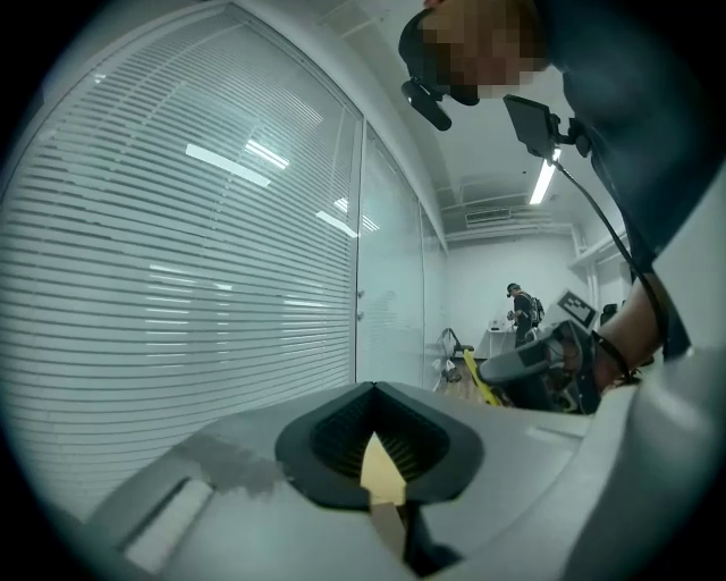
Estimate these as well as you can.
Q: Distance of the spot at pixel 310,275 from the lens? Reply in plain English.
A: The distance from the camera to the spot at pixel 310,275 is 56.3 centimeters.
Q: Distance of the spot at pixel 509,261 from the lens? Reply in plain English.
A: The distance from the camera to the spot at pixel 509,261 is 300.3 centimeters.
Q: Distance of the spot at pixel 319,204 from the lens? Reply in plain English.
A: The distance from the camera to the spot at pixel 319,204 is 60.8 centimeters.
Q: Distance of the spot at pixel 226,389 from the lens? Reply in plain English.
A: The distance from the camera to the spot at pixel 226,389 is 31.2 centimeters.
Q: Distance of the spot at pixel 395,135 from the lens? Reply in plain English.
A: The distance from the camera to the spot at pixel 395,135 is 134.8 centimeters.
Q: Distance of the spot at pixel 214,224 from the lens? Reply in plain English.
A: The distance from the camera to the spot at pixel 214,224 is 32.1 centimeters.
